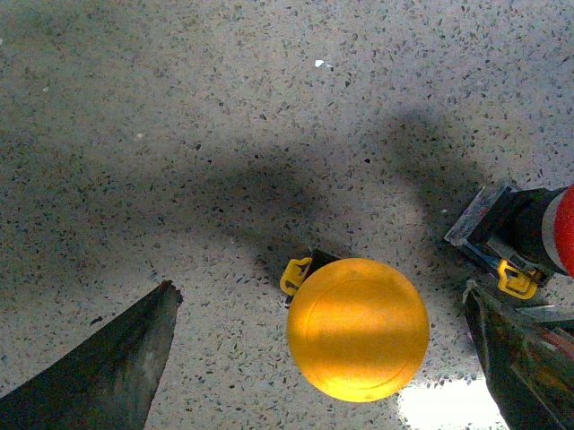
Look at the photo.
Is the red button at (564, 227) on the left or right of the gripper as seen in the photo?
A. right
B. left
A
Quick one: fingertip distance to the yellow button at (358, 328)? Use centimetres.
1.5 cm
